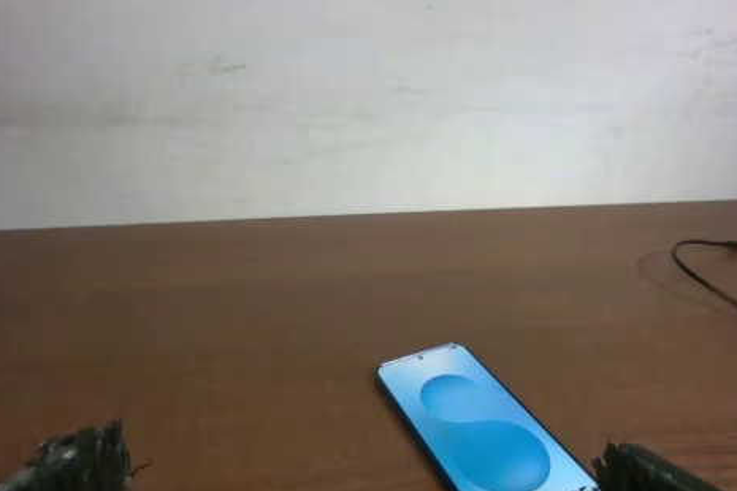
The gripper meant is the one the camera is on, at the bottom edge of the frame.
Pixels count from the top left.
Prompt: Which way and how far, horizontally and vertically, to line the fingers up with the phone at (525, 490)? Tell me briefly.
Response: Jog 84 mm to the right and 153 mm down.

